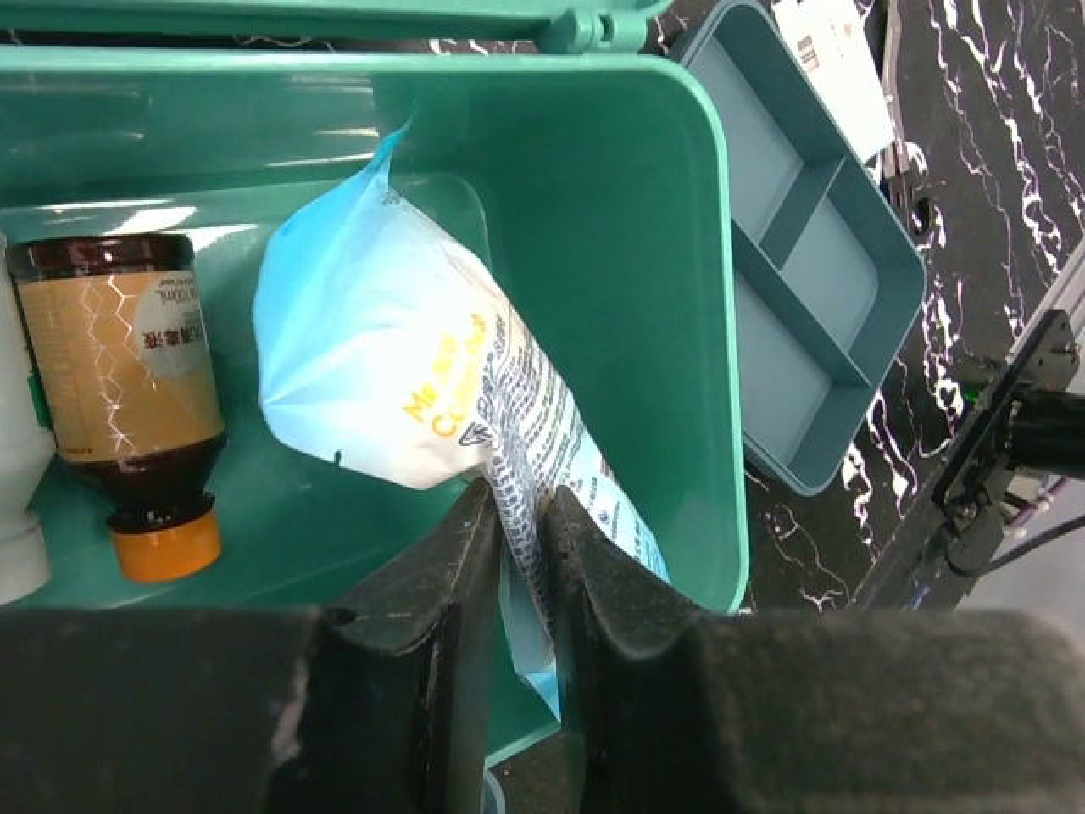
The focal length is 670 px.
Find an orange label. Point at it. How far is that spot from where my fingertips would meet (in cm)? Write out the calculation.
Where the fingertips would meet: at (522, 496), depth ≈ 14.9 cm
Orange label: at (119, 340), depth ≈ 17.4 cm
Forward = object depth − fingertip depth = 17.4 − 14.9 = 2.5 cm
Right of the fingertips ≈ -10.7 cm
Down from the fingertips ≈ -3.8 cm
Straight-line distance = √(forward² + right² + down²) = √(2.5² + (-10.7)² + (-3.8)²) = 11.6 cm
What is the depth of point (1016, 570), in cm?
56.7
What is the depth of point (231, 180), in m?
0.212
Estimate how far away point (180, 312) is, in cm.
18.5
